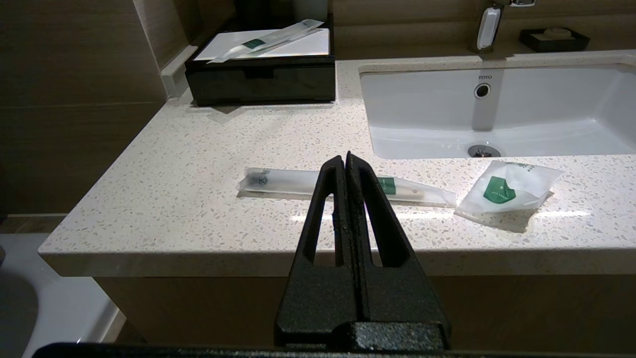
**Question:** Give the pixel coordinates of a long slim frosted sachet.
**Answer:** (283, 180)

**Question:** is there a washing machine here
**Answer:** Nope

